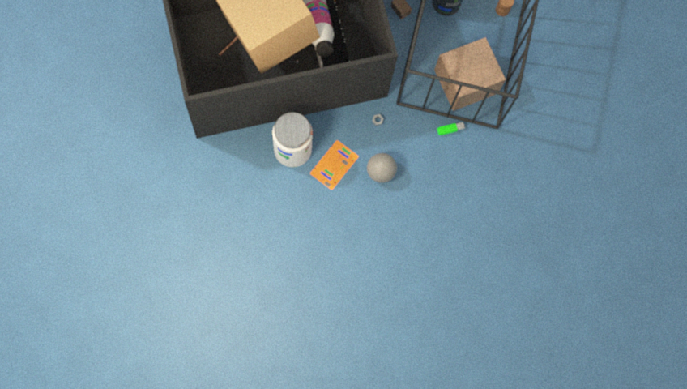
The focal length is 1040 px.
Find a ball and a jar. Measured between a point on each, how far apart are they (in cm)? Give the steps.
Ball: pixel (381, 168), depth ≈ 194.4 cm
Jar: pixel (292, 139), depth ≈ 186.9 cm
Difference in the image plane ≈ 17.0 cm
Depth difference = 194.4 - 186.9 = 7.5 cm
Distance = sqrt(difference in the image plane^2 + depth difference^2) = sqrt(17.0^2 + 7.5^2) = 18.6 cm
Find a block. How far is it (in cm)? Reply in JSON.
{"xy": [401, 8], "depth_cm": 205.5}
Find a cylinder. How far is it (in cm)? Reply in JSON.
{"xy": [504, 7], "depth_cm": 204.9}
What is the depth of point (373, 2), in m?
1.908
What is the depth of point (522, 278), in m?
1.962
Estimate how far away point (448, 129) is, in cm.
201.3
